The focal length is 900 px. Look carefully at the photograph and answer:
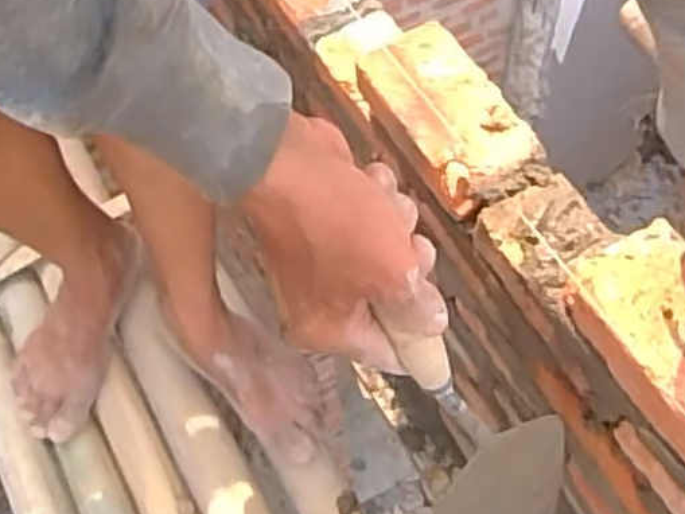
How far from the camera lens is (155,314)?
104.5cm

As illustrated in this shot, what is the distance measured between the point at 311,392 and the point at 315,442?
5.5cm

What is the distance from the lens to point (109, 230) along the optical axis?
3.333 feet

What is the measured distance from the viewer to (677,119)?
18.69 inches

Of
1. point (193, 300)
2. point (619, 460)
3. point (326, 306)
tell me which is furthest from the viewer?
point (193, 300)

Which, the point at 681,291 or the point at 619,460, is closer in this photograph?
the point at 681,291

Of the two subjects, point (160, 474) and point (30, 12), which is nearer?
point (30, 12)

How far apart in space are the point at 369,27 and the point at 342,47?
32 millimetres

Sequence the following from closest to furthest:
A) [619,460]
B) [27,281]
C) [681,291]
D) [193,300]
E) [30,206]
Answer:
1. [681,291]
2. [619,460]
3. [30,206]
4. [193,300]
5. [27,281]

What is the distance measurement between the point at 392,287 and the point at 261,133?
0.288ft

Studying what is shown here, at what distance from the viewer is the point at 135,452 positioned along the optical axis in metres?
0.999

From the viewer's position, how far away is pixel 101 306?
101.1 centimetres

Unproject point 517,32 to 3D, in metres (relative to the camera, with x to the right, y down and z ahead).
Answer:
(0.544, -0.697, 2.767)

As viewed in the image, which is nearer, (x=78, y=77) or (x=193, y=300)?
(x=78, y=77)

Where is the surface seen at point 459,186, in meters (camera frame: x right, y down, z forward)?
(0.088, -0.053, 0.674)

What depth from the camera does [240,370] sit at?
3.178 feet

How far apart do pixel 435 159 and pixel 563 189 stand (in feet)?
0.322

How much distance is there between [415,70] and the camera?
0.726m

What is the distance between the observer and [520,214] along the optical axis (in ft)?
2.147

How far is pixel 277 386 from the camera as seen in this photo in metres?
0.980

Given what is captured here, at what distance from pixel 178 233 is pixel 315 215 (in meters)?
0.547

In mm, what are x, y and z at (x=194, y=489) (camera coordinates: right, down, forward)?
(-157, 246, 971)

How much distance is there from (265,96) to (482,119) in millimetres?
350
